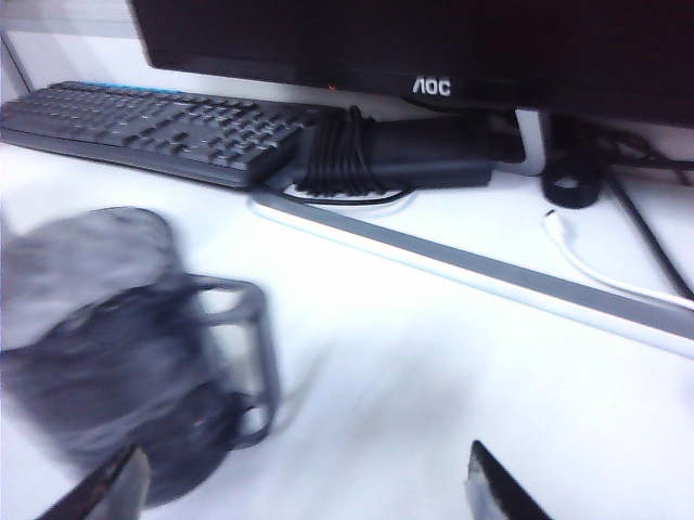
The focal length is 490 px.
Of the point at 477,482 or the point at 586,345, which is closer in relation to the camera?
the point at 477,482

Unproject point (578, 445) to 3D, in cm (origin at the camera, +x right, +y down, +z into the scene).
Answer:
(8.9, 7.4, 19.6)

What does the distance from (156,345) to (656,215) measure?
0.294 metres

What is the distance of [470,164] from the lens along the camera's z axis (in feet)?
1.124

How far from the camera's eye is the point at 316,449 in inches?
8.24

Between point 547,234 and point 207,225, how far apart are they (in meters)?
0.235

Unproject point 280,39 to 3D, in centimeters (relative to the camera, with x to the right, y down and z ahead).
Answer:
(-4.7, -14.1, 31.9)

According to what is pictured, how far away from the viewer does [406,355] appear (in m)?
0.244

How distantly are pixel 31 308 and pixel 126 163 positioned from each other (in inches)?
12.62

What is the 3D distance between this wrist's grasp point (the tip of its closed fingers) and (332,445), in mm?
122

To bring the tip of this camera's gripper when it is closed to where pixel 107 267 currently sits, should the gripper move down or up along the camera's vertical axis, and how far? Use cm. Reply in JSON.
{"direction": "up", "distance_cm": 3.4}

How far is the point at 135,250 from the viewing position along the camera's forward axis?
170 mm

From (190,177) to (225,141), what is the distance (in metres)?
0.041

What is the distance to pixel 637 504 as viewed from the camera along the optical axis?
0.176 m

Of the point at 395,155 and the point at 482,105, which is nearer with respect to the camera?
the point at 482,105

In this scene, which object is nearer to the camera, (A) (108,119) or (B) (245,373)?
(B) (245,373)

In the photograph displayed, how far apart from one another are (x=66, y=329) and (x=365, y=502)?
0.122 m

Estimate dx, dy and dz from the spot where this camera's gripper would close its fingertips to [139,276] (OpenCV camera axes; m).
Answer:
(-0.059, -0.031, 0.060)

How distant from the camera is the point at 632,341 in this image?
233 mm

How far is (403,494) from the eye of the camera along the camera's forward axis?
0.621 feet

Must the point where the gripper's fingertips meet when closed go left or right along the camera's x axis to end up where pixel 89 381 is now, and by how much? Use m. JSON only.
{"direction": "left", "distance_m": 0.069}

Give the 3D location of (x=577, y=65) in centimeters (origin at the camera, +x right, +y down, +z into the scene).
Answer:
(10.4, -8.9, 23.0)

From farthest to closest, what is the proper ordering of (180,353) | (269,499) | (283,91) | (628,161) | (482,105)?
(283,91) > (628,161) > (482,105) > (269,499) > (180,353)

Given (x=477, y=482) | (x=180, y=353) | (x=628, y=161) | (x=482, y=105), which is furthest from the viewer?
(x=628, y=161)

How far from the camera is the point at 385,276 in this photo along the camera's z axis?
29.5 cm

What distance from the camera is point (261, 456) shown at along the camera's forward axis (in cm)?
20.9

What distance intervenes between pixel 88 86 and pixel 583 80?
0.582 metres
